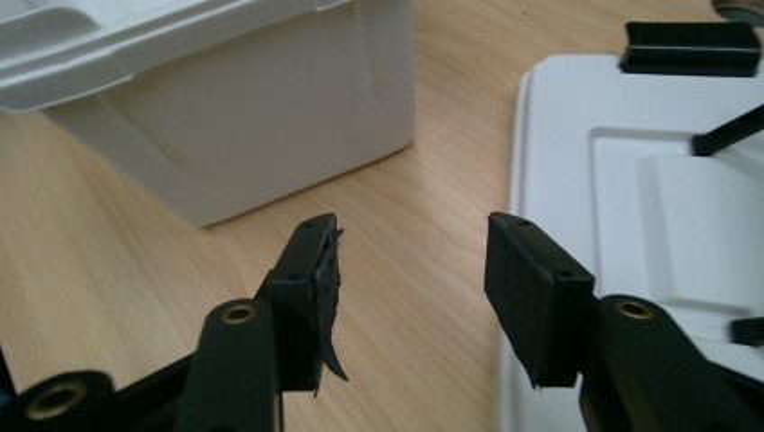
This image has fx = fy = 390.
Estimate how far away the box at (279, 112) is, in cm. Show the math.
Real size ≈ 16.7 cm
Edge pixels: (44, 112), (411, 112)
Apparent size = 411 − 44 = 367 px
Distance from the camera = focal length × real size / apparent size = 390 × 16.7 / 367 = 17.7 cm
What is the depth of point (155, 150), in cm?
17.9
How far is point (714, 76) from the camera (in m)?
0.223
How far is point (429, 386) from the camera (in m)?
0.188
